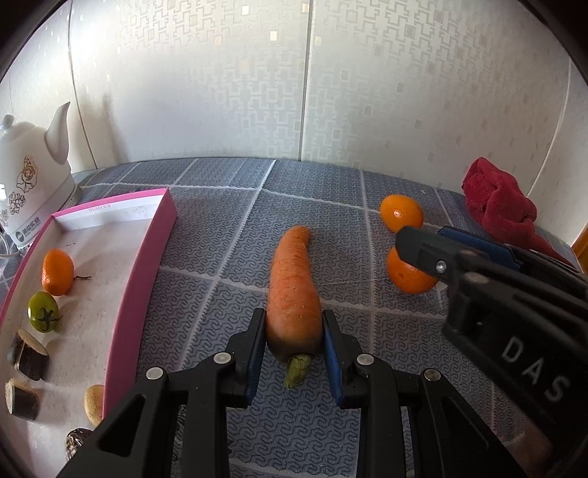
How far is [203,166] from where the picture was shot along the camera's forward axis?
24.7cm

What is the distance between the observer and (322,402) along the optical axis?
0.327ft

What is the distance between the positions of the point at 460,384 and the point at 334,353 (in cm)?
10.6

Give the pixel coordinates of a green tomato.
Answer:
[43, 311]

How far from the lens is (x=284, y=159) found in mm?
271

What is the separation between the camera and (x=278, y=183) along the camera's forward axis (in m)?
0.222

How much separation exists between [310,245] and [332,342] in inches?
3.62

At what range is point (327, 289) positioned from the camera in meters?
0.145

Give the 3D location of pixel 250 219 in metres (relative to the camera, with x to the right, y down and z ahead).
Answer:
(-0.034, -0.030, 0.184)

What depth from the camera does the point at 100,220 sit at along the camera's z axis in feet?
0.560

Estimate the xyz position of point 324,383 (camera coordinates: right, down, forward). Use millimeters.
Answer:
(17, 68, 107)

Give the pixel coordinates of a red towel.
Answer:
(499, 209)

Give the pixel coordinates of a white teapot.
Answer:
(33, 183)

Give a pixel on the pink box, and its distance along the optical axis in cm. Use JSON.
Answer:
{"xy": [143, 272], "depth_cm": 12.4}

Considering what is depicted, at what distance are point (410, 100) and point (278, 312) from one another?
25.7cm

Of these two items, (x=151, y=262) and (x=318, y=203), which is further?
(x=318, y=203)

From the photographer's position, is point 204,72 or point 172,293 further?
point 204,72

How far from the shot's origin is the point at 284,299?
11.0 cm

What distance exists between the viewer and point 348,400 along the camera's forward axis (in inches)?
2.45

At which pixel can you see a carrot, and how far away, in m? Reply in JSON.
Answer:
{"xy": [294, 290], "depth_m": 0.114}

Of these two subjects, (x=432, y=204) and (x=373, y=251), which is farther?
(x=432, y=204)

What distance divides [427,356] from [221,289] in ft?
0.462
